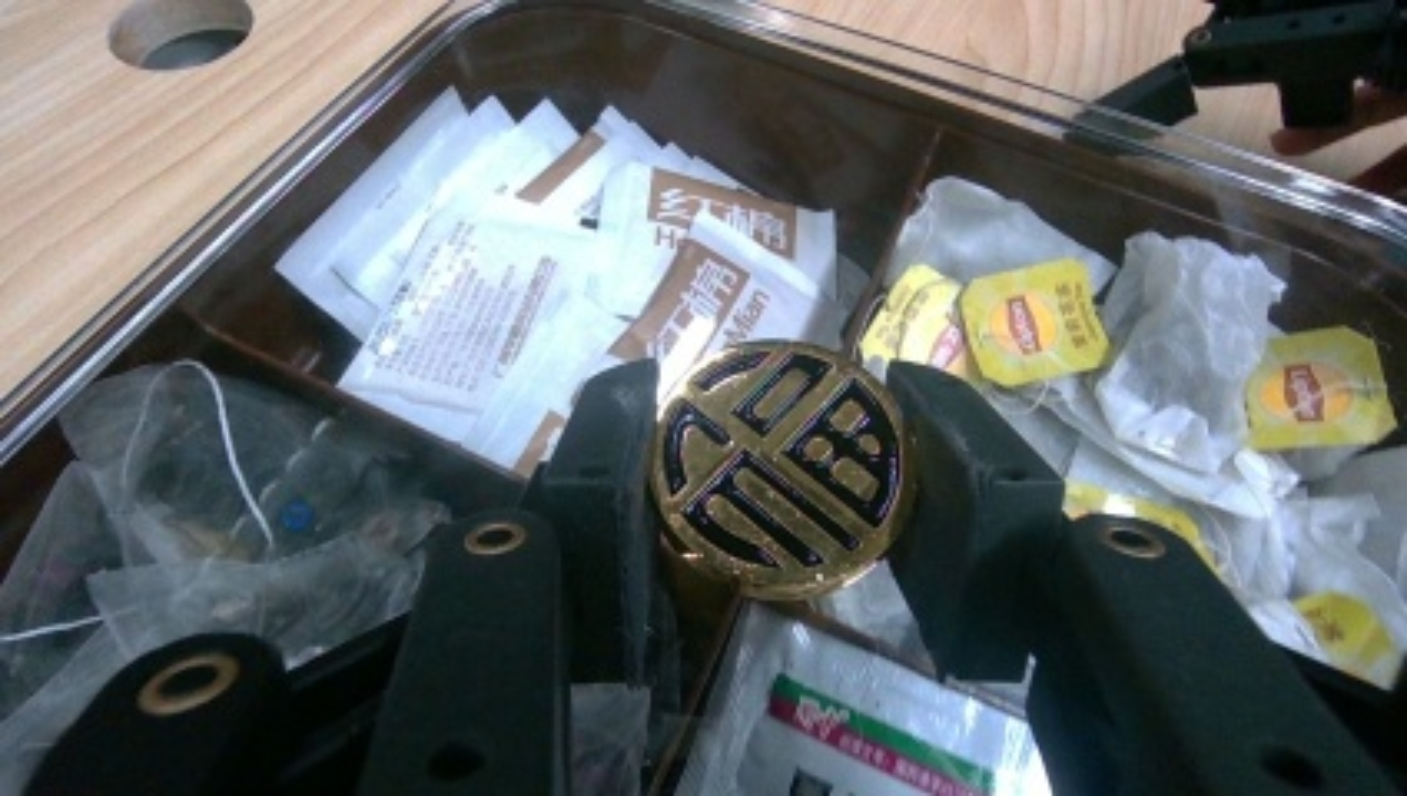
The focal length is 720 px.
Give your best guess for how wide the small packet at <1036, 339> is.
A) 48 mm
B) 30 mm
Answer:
B)
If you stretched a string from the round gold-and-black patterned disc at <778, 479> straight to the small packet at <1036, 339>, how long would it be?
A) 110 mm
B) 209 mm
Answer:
A)
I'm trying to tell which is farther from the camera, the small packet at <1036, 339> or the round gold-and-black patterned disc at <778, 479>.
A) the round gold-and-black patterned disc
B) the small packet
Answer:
B)
